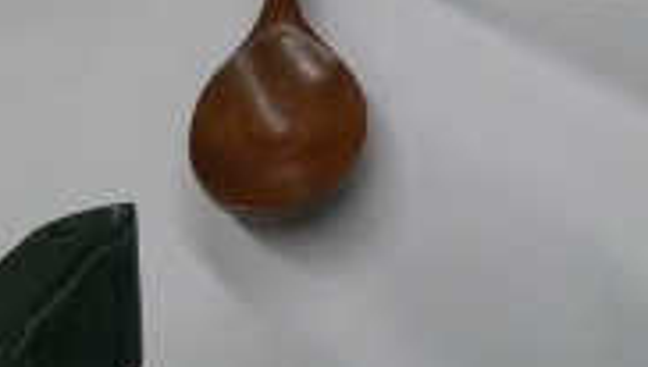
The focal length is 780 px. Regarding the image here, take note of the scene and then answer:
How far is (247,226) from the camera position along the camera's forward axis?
0.175 m

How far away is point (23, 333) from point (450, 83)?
15.1cm

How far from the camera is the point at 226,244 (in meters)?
0.172

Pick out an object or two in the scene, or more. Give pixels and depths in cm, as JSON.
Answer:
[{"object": "spoon", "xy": [279, 119], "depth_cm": 18.1}]

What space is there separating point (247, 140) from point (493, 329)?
0.070 m

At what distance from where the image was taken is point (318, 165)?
17.1 cm

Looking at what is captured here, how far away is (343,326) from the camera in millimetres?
155

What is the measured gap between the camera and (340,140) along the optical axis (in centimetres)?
17.5

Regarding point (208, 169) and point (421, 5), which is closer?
point (208, 169)

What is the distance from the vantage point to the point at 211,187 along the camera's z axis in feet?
0.544

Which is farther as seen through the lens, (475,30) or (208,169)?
(475,30)

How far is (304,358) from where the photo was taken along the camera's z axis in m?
0.151

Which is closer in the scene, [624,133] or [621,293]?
[621,293]

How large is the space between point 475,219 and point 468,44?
0.061 meters

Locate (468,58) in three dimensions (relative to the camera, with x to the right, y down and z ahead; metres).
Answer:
(0.039, -0.033, 0.206)

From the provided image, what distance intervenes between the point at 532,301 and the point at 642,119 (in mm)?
61

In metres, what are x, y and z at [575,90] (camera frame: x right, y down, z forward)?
(0.064, -0.023, 0.193)

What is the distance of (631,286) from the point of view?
15.3 centimetres
